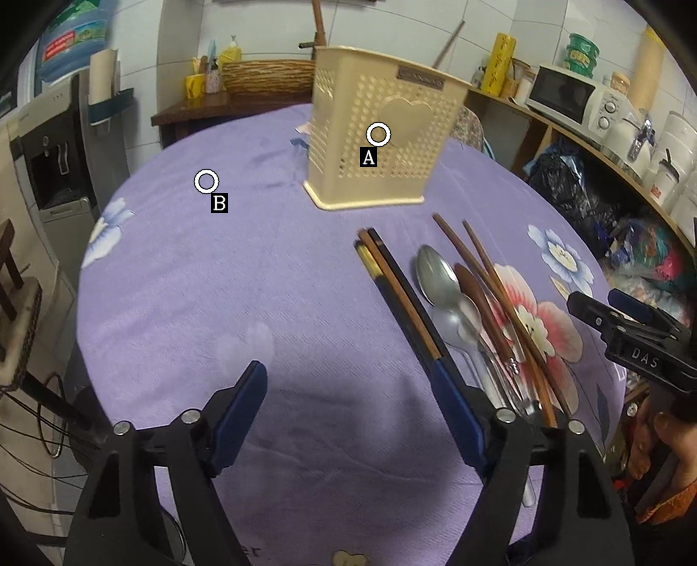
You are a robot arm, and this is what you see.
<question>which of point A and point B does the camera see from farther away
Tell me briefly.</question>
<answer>Point B is more distant.</answer>
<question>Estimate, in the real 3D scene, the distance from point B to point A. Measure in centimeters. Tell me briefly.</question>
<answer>19.4 centimetres</answer>
